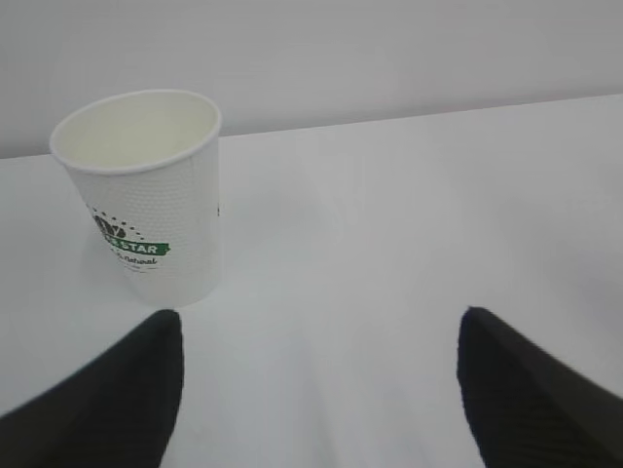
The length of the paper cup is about 12 centimeters.
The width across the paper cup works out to 7 centimeters.
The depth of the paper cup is 24 centimeters.
